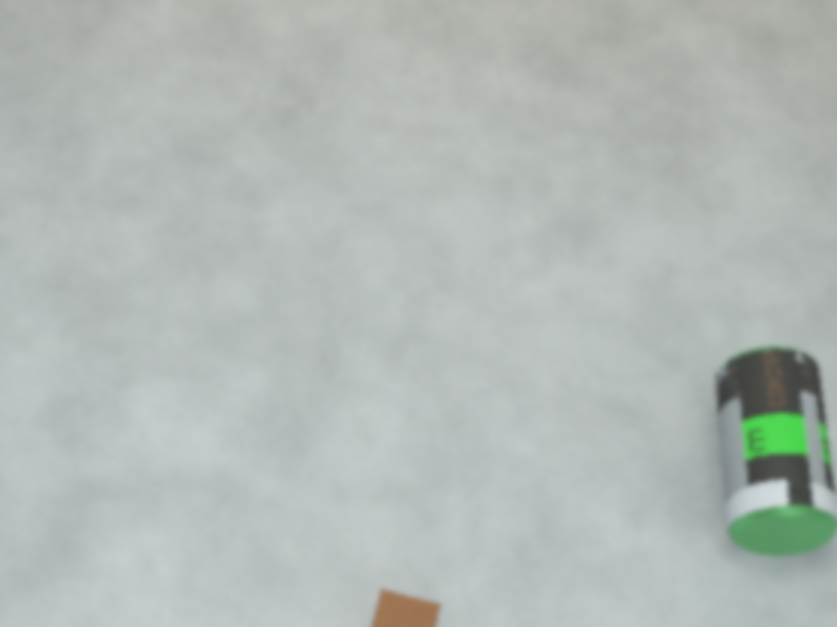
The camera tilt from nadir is 35°.
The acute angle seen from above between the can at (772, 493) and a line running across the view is 89°.
